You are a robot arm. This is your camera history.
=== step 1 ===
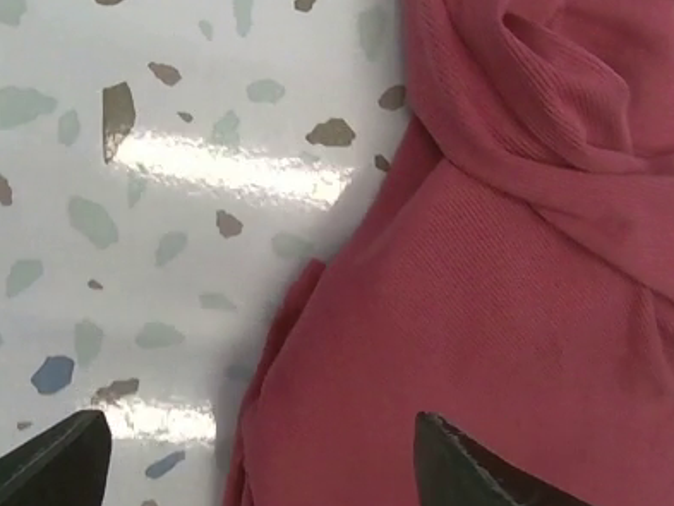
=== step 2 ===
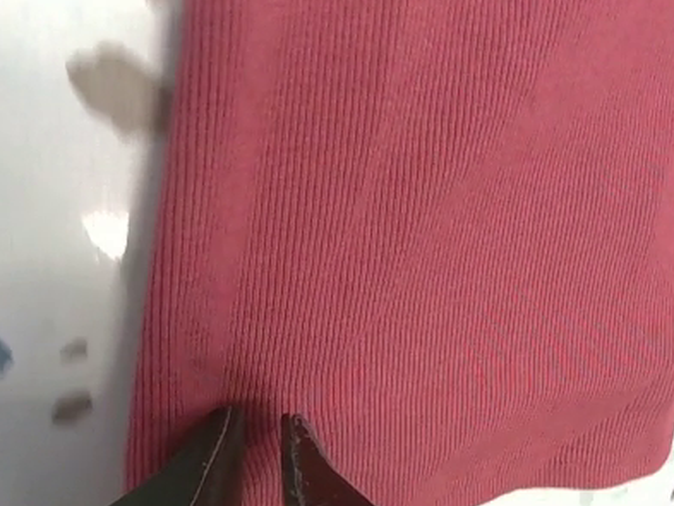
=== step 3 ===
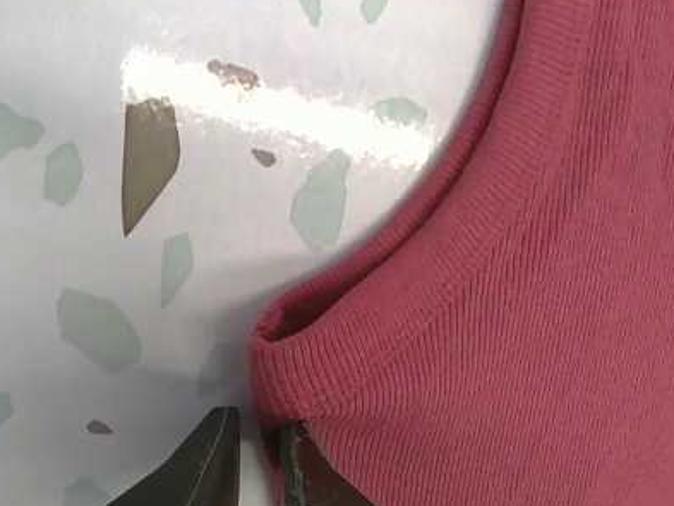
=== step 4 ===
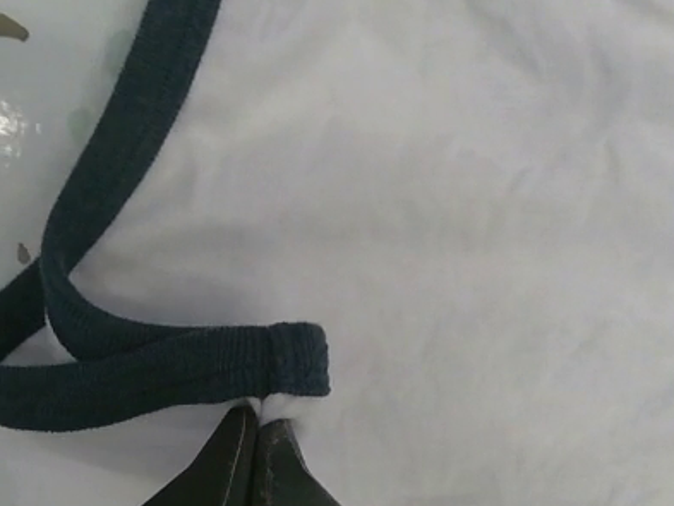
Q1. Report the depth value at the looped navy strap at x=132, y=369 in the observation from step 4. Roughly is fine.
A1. 6in

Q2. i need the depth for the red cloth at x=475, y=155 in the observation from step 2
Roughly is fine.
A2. 7in

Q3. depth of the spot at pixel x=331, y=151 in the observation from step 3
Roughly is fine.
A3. 6in

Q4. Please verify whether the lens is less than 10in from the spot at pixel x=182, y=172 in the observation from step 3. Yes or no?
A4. yes

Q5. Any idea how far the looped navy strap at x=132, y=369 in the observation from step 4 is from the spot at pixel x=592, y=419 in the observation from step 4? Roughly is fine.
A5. 6in

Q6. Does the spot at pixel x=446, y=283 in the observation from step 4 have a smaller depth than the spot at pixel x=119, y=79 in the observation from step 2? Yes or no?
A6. no

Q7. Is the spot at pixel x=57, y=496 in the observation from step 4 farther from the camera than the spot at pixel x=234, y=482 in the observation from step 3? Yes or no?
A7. yes

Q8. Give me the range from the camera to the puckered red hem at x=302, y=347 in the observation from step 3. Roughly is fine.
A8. 6in

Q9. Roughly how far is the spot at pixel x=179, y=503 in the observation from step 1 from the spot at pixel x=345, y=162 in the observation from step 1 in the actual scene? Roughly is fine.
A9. 6in

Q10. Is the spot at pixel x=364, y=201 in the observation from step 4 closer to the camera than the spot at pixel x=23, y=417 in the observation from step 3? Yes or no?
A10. no

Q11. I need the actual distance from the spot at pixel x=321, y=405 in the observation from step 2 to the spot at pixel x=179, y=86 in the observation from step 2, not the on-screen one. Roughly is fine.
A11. 3in

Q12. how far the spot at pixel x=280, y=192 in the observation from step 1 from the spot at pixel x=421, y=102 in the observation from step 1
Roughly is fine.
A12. 2in

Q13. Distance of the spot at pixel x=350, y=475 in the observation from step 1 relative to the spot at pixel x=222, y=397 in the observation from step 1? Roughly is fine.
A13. 2in

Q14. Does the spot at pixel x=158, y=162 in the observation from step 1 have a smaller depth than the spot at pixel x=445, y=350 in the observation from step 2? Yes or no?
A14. no

